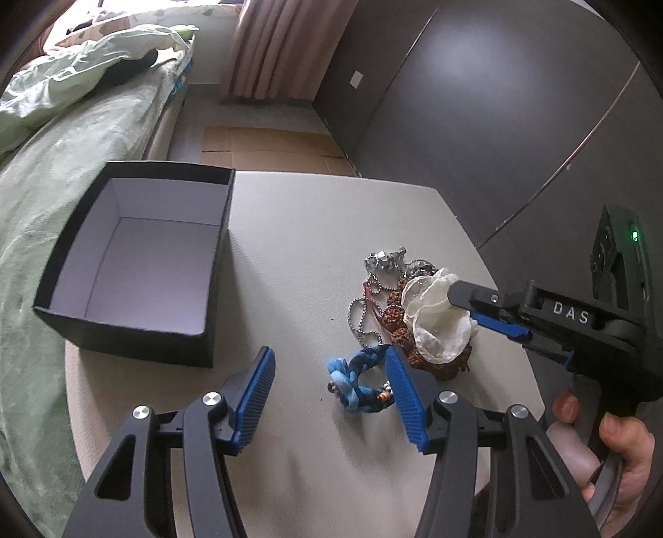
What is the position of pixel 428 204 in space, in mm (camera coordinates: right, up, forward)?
(135, 110, 324)

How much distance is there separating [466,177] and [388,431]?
73.0 centimetres

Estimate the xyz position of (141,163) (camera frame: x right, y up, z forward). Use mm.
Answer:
(-131, 83, 125)

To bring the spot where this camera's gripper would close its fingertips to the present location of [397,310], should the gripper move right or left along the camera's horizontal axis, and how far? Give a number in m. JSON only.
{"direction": "right", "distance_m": 0.052}

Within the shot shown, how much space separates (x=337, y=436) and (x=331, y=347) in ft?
0.207

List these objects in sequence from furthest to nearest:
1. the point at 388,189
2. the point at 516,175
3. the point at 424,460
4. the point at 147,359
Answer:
the point at 516,175 > the point at 388,189 > the point at 424,460 > the point at 147,359

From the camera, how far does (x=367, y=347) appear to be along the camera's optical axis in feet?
0.573

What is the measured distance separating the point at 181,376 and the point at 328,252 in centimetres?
15.2

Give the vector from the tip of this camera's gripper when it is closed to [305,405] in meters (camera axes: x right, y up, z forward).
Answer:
(-0.016, -0.043, 0.018)

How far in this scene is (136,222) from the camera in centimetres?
16.0

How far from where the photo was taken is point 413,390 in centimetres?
8.2

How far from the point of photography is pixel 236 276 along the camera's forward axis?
177 mm

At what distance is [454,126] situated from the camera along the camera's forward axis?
61.4cm

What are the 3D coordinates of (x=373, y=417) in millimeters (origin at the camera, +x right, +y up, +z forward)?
(29, -93, 158)

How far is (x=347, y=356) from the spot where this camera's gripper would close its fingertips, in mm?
50

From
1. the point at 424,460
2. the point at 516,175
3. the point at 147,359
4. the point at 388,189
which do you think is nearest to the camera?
the point at 147,359

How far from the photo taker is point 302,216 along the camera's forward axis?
0.754 feet

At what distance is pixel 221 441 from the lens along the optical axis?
59 millimetres

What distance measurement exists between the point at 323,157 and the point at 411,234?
0.996 meters

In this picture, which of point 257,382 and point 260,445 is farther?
point 260,445

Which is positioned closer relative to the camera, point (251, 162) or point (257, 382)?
point (257, 382)

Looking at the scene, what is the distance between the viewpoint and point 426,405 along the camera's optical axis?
0.242 feet

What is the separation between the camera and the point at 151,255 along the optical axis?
154 millimetres

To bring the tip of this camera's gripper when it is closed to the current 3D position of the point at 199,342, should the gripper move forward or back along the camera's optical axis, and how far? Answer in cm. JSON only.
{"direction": "back", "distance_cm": 3.4}

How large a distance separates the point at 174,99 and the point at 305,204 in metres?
0.846

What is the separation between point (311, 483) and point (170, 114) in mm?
971

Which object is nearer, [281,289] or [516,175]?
[281,289]
